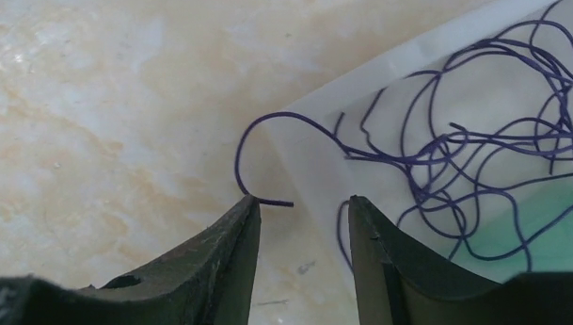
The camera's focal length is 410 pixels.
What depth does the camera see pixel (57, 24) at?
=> 18.9 cm.
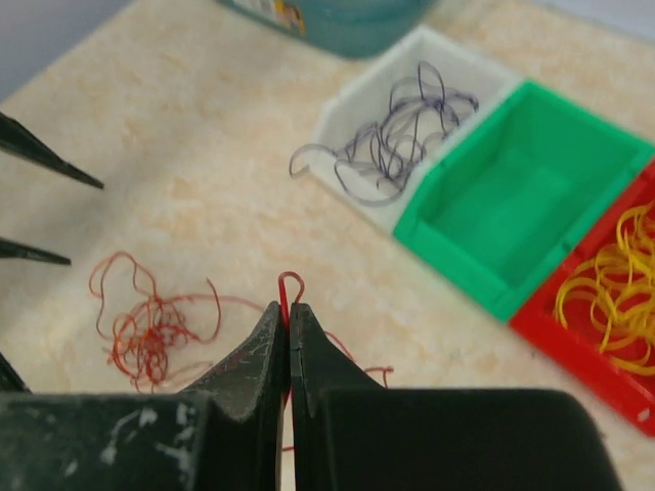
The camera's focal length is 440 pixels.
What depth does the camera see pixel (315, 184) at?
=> 47.1 cm.
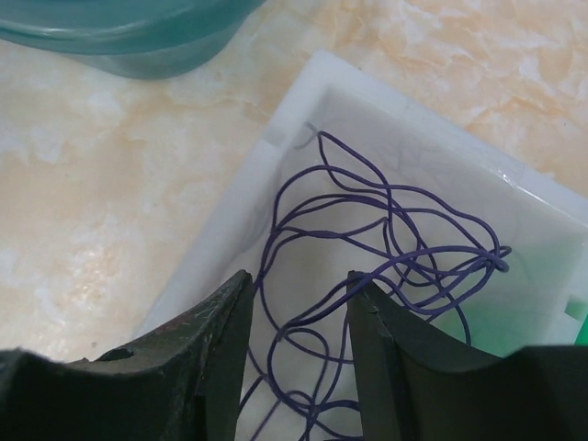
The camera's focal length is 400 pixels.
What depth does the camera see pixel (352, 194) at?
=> 20.2 cm.
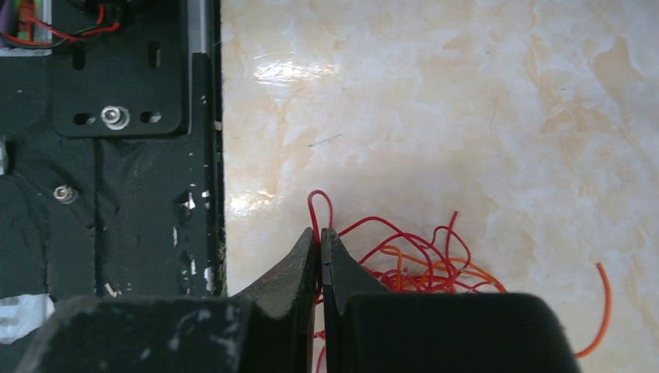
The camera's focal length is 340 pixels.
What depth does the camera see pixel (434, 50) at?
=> 20.3 cm.
